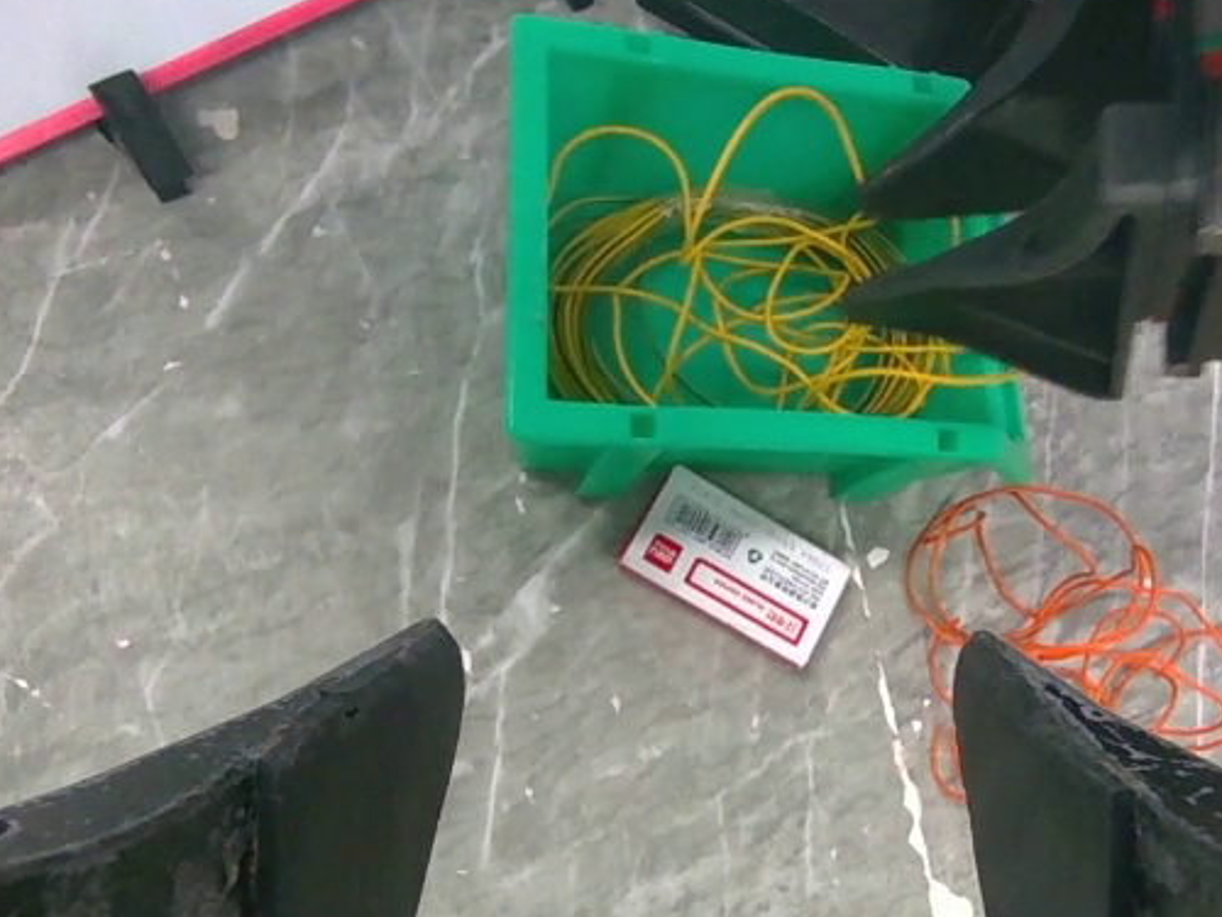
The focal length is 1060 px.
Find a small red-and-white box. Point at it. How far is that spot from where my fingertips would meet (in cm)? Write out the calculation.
Where the fingertips would meet: pixel (704, 642), depth: about 14.9 cm
Small red-and-white box: pixel (709, 548), depth: about 34.1 cm
Ahead = object depth - fingertip depth = 34.1 - 14.9 = 19.2 cm
Right of the fingertips: about -0.6 cm
Down from the fingertips: about -0.7 cm
Distance = sqrt(ahead^2 + right^2 + down^2) = sqrt(19.2^2 + (-0.6)^2 + (-0.7)^2) = 19.2 cm
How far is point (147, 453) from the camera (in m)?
0.31
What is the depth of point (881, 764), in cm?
36.2
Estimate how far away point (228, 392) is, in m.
0.32
